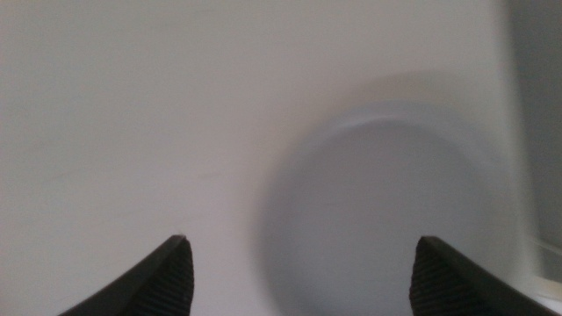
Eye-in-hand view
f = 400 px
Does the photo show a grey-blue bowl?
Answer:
yep
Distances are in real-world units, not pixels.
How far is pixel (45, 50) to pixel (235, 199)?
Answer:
about 20.3 cm
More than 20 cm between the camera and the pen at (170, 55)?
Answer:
not in this picture
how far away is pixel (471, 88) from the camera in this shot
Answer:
about 30.5 cm
